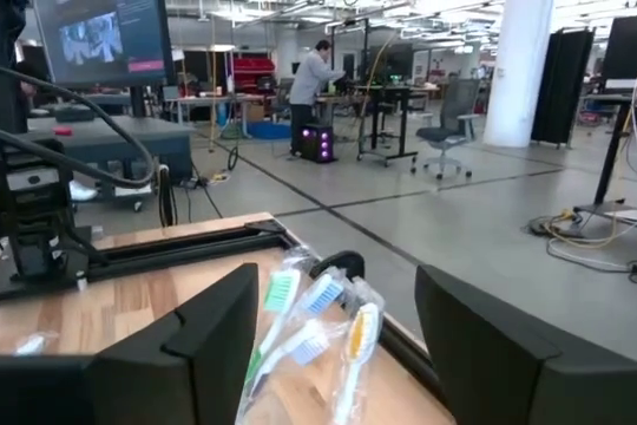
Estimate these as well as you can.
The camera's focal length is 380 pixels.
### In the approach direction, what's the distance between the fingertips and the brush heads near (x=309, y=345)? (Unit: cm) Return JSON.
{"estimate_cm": 6.9}

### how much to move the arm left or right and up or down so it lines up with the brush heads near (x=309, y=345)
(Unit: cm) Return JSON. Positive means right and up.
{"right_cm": -0.6, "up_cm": -8.0}

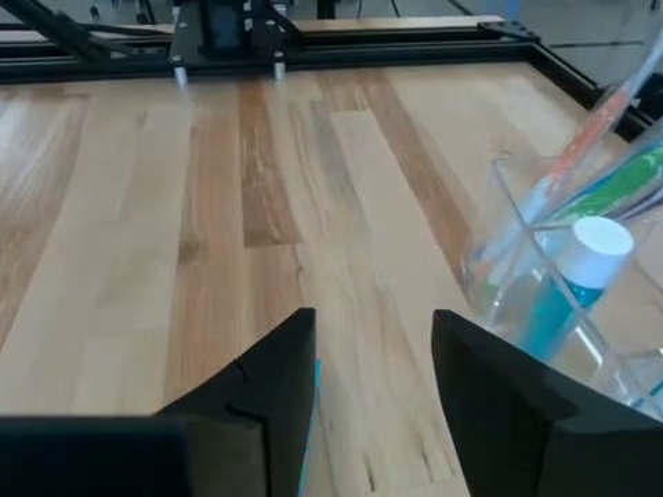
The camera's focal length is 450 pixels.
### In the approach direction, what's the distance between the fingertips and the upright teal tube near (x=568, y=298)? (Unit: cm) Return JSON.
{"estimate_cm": 6.8}

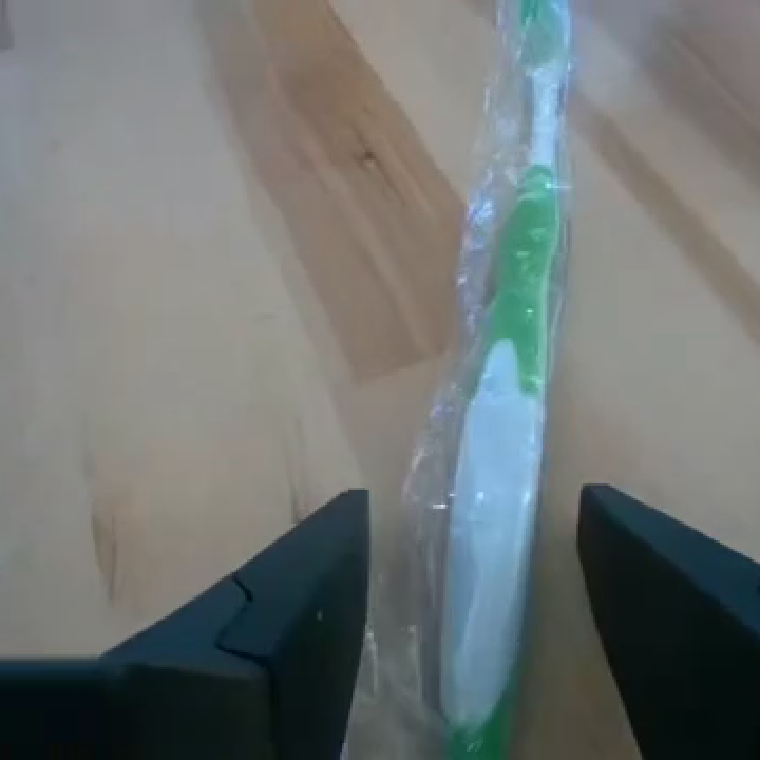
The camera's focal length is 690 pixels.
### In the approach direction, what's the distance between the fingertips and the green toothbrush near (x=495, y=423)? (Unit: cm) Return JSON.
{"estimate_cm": 0.7}

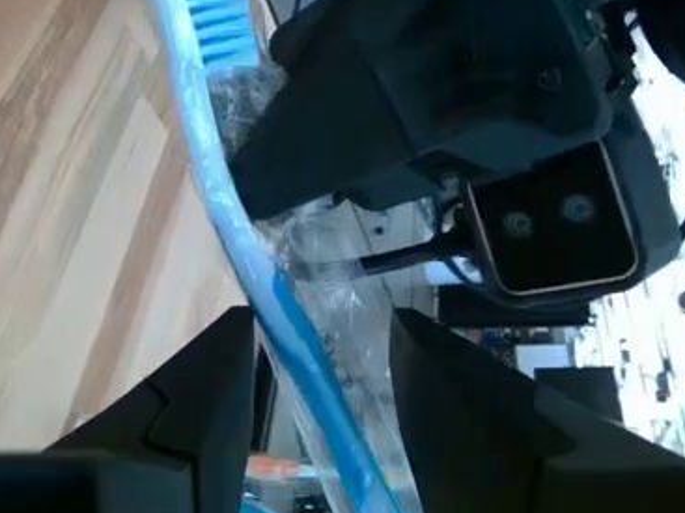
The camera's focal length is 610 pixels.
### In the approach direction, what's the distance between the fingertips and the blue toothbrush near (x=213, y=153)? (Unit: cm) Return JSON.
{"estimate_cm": 0.7}

